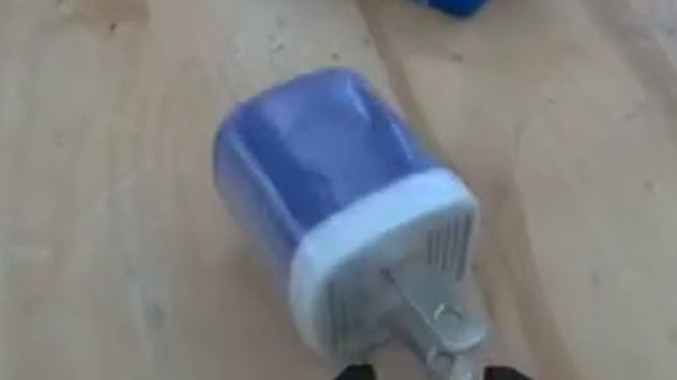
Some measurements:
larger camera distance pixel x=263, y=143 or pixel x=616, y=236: pixel x=616, y=236
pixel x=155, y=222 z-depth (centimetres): 14.0
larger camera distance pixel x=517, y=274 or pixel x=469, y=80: pixel x=469, y=80
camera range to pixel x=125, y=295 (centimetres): 13.1
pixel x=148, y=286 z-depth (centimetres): 13.1
